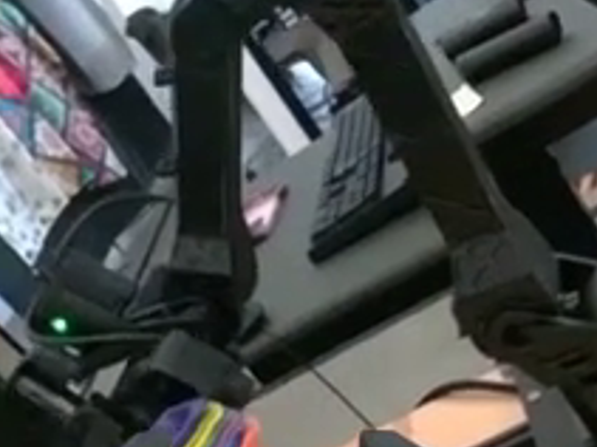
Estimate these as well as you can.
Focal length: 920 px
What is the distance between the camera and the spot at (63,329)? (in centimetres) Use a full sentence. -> The spot at (63,329) sits 60.2 cm from the camera.
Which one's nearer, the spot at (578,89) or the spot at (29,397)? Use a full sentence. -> Between the spot at (29,397) and the spot at (578,89), the nearer to the camera turns out to be the spot at (29,397).
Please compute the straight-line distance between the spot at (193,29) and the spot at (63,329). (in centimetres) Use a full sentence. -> From the spot at (193,29) to the spot at (63,329) it is 22.0 cm.
